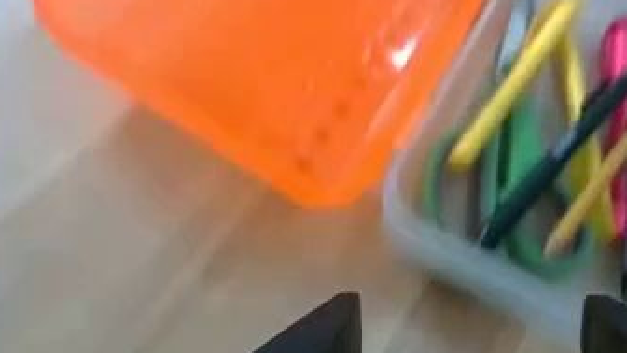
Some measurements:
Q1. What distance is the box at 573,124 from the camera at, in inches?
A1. approx. 10.2 inches

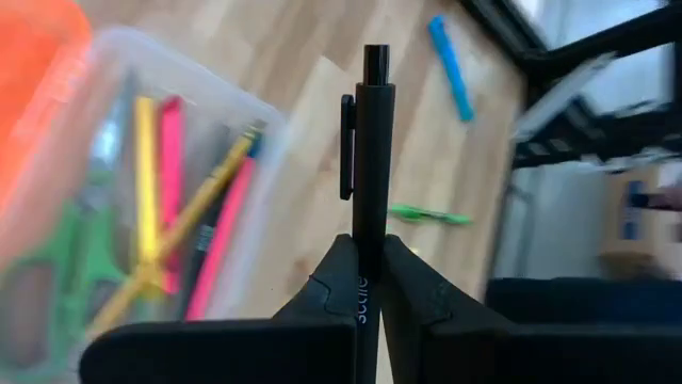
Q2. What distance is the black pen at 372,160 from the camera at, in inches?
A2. approx. 3.6 inches

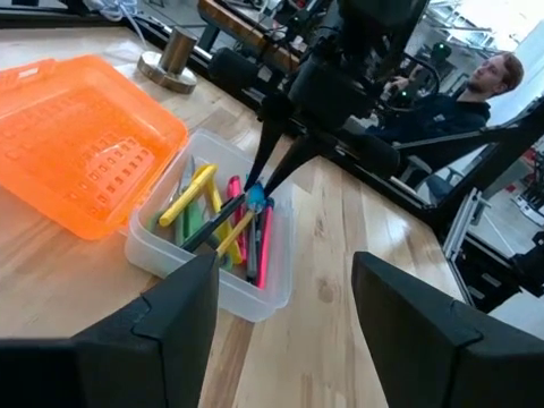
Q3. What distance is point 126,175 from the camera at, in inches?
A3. approx. 13.2 inches

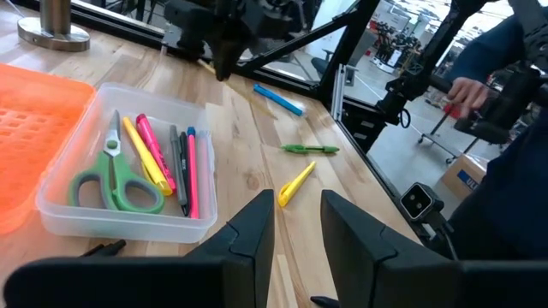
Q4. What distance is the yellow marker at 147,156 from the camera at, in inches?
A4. approx. 12.0 inches

